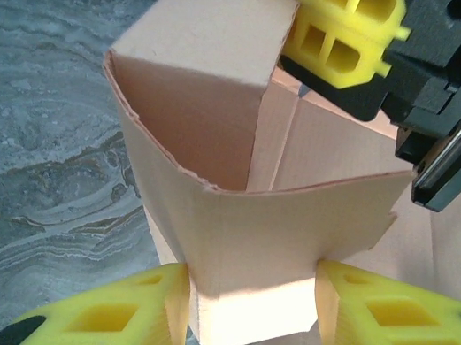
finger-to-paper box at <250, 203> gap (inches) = 1.4
